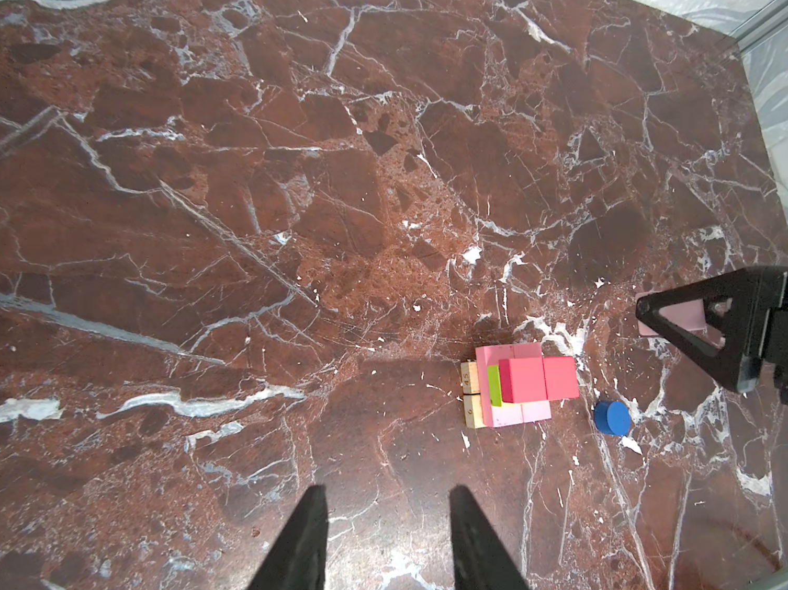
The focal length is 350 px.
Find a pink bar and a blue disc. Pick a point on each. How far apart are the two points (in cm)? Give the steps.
Pink bar: at (678, 316), depth: about 24.2 cm
Blue disc: at (610, 417), depth: about 33.7 cm
Offset across the image: about 9.3 cm
Depth offset = 33.7 - 24.2 = 9.5 cm
Distance = sqrt(offset across the image^2 + depth offset^2) = sqrt(9.3^2 + 9.5^2) = 13.3 cm
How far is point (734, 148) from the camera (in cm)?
52.5
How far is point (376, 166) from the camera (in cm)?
32.1
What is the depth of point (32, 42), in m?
0.249
